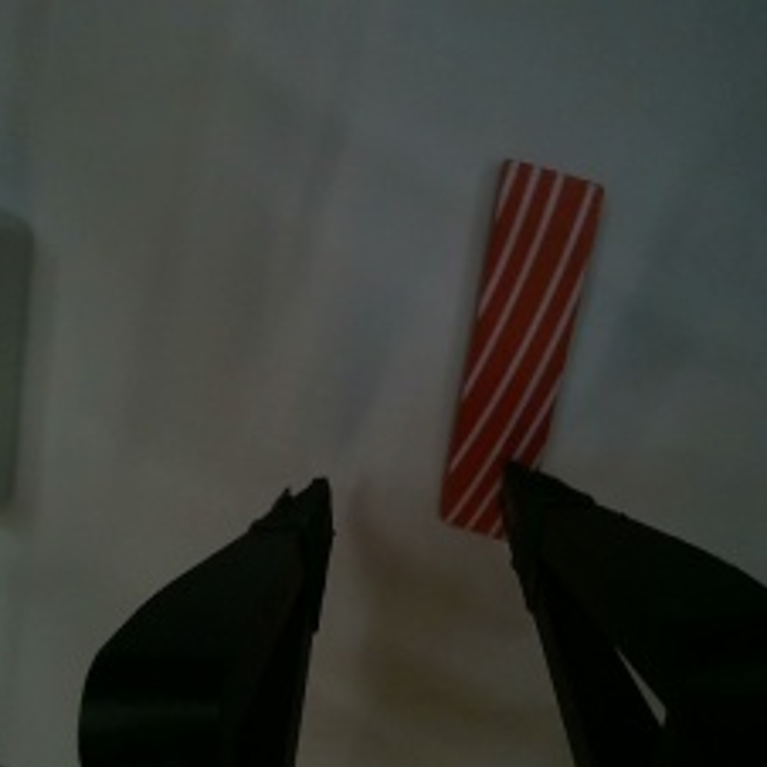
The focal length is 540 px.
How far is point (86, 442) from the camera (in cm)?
16.8
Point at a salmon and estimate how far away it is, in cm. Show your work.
Location: (517, 341)
Edge pixels: (471, 341), (564, 362)
Size in the image = √((564 − 471)² + (362 − 341)²) = 95 px
Real size ≈ 2.5 cm
Depth = focal length × real size / size in the image = 540 × 2.5 / 95 = 14.2 cm
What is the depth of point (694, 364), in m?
0.14
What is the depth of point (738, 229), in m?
0.13
